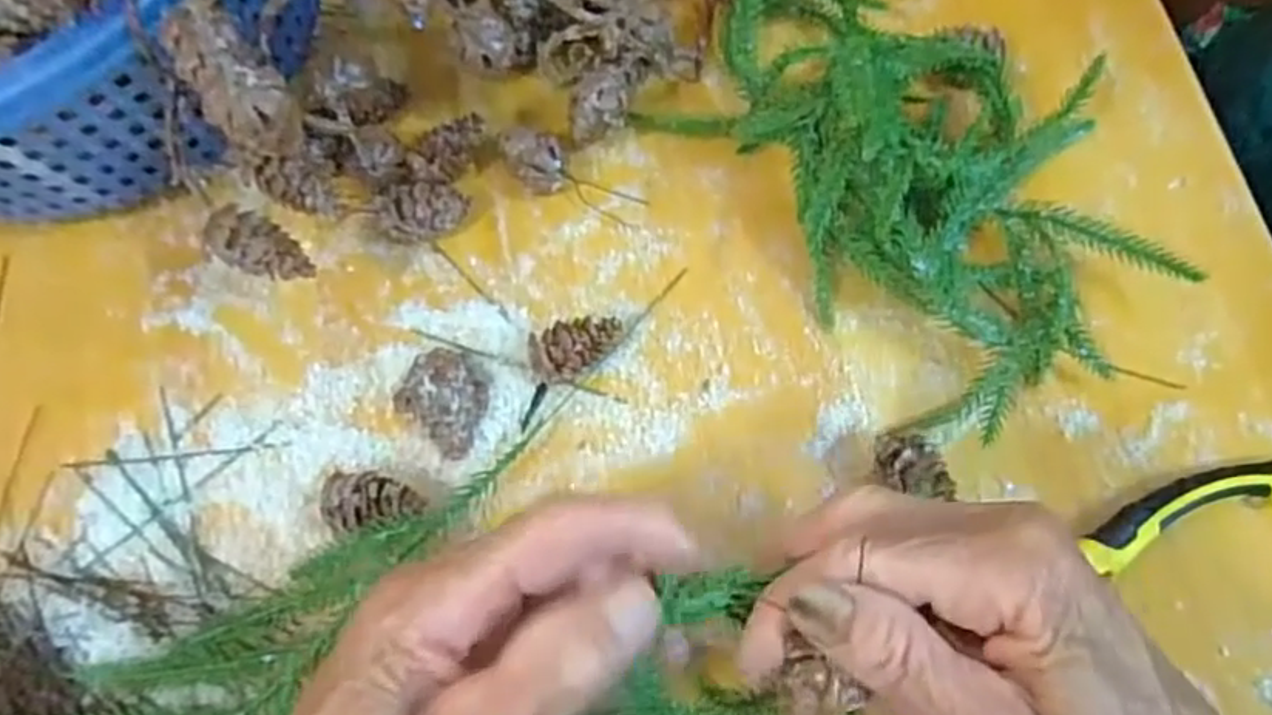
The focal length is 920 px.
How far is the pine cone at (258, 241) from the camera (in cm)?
32.7
